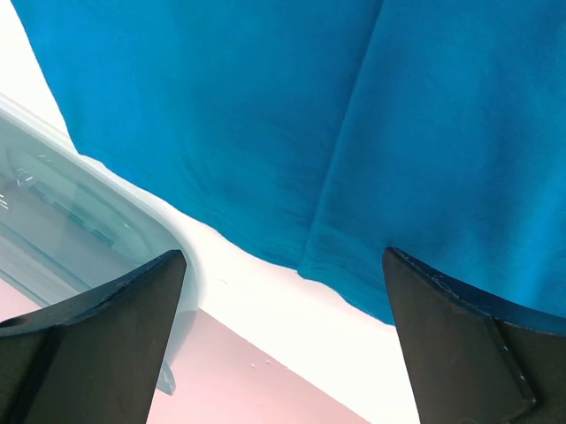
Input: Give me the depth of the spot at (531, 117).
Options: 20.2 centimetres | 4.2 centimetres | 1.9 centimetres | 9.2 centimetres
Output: 9.2 centimetres
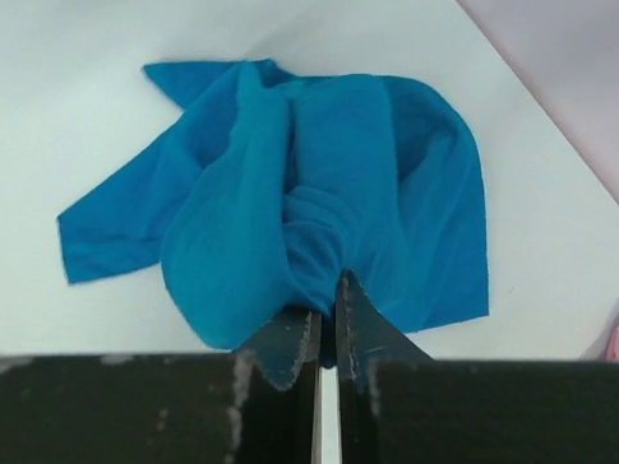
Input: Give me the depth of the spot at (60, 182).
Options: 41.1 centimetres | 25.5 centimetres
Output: 41.1 centimetres
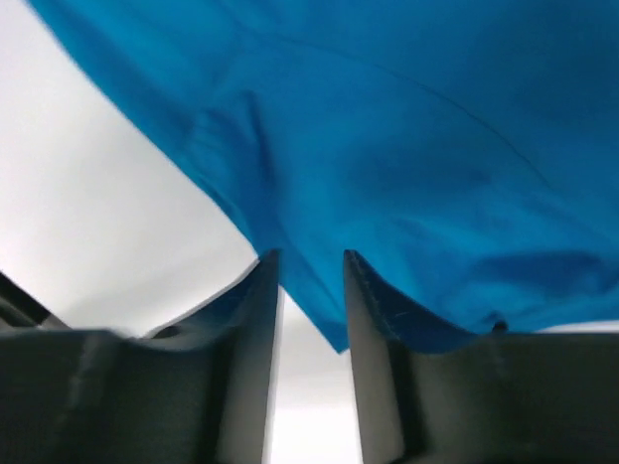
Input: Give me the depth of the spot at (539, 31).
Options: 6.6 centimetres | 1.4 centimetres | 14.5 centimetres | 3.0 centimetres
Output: 14.5 centimetres
